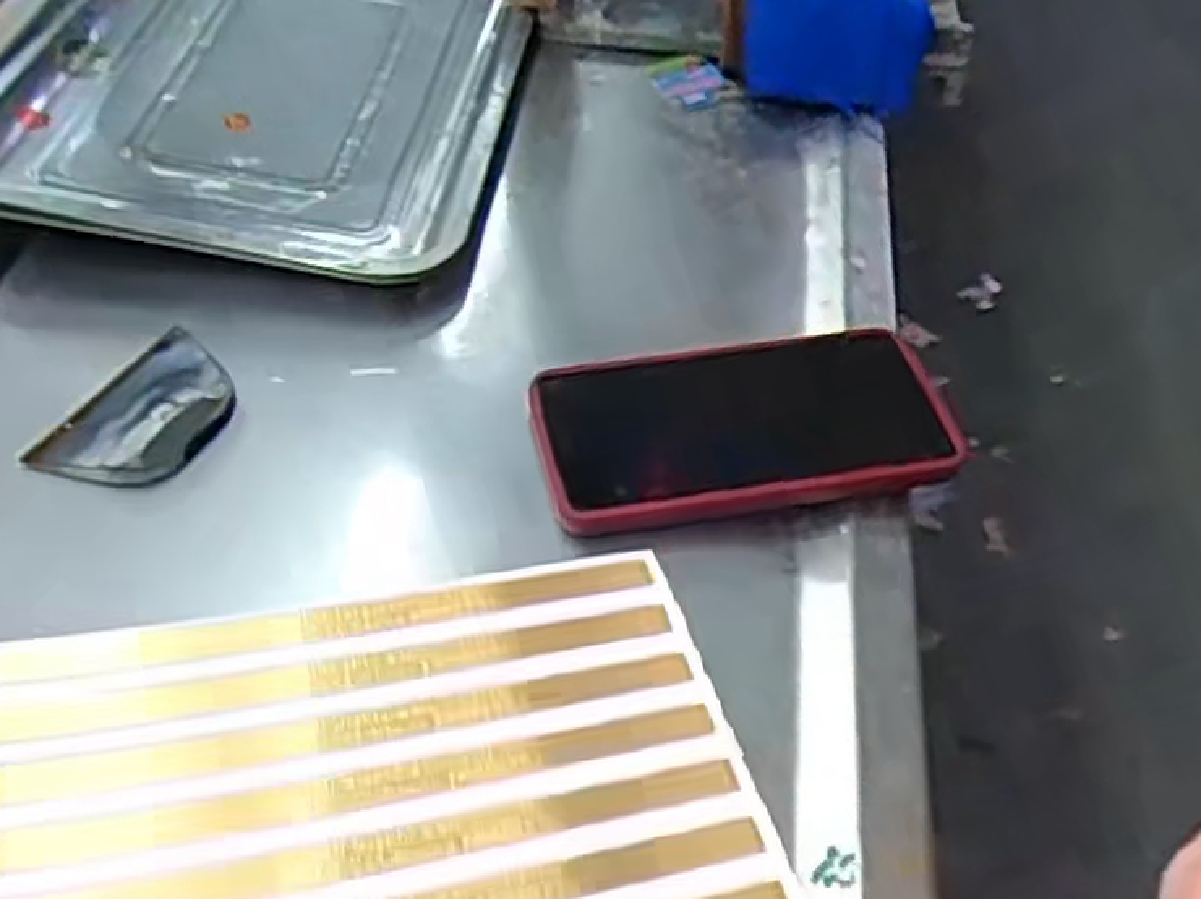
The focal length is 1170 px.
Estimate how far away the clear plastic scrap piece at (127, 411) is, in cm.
49.1
